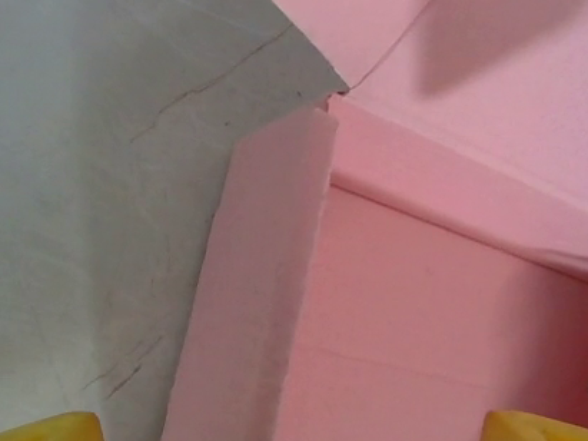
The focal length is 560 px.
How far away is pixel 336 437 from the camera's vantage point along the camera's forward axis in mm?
149

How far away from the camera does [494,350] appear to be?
6.87 inches

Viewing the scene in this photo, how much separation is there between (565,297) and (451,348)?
5.1 centimetres

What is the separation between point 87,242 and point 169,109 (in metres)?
0.036

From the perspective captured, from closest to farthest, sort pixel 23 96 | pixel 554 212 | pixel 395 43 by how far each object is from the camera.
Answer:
pixel 395 43 → pixel 23 96 → pixel 554 212

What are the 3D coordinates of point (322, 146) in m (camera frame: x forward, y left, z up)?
(0.096, -0.005, 0.013)

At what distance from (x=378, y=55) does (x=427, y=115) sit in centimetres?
2.0

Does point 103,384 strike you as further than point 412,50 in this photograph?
Yes

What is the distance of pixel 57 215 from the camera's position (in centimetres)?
11.9

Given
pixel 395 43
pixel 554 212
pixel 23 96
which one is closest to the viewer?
pixel 395 43

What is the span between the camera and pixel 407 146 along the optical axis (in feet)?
0.398

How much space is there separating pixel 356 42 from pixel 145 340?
7.9 centimetres

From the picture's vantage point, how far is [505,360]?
0.578ft

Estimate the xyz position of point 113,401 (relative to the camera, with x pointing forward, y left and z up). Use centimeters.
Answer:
(12.4, 4.0, -4.0)

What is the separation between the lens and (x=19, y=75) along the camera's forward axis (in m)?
0.116

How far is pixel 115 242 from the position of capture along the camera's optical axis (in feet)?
0.409

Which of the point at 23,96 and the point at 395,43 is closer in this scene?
the point at 395,43

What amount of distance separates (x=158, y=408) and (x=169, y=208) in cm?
4.6

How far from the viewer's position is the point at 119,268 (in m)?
0.125

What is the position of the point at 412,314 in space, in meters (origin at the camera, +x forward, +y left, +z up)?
(0.161, -0.034, -0.027)

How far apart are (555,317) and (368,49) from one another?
132mm

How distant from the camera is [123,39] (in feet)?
0.412

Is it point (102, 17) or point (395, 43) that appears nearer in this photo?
point (395, 43)
